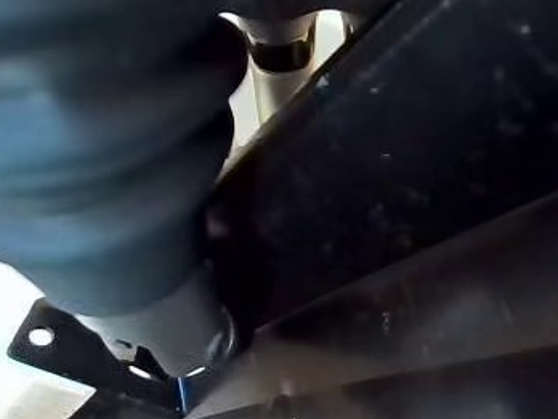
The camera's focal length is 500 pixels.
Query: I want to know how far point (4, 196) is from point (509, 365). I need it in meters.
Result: 0.072 meters.
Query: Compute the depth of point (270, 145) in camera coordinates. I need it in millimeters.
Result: 88 millimeters.
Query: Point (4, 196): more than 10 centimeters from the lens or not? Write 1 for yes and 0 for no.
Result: 0
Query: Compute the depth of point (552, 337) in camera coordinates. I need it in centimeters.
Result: 6.8 centimeters.
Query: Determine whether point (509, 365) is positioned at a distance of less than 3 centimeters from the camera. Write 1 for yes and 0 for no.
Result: 0
